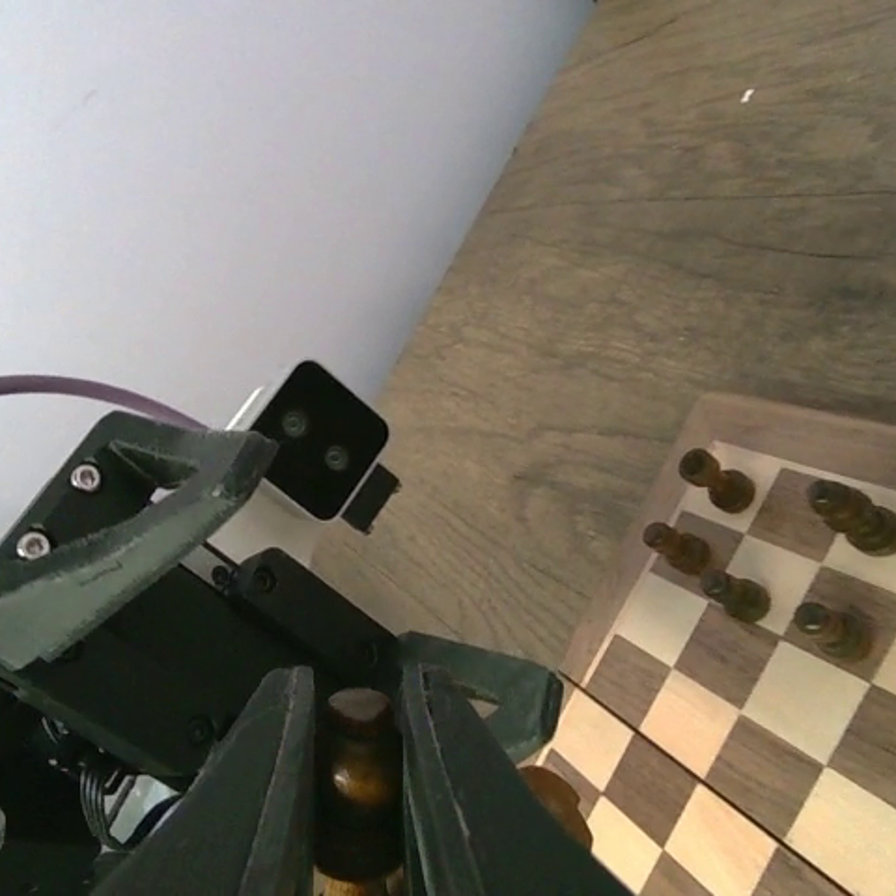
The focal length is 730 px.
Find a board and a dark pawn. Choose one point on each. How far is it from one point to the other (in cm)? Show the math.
Board: at (820, 747), depth ≈ 23.4 cm
Dark pawn: at (732, 493), depth ≈ 28.6 cm
Gap across the image ≈ 7.9 cm
Depth gap = 28.6 - 23.4 = 5.2 cm
Distance = √(gap across the image² + depth gap²) = √(7.9² + 5.2²) = 9.5 cm
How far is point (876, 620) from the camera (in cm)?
23.6
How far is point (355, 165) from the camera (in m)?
0.63
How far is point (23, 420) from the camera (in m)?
0.58
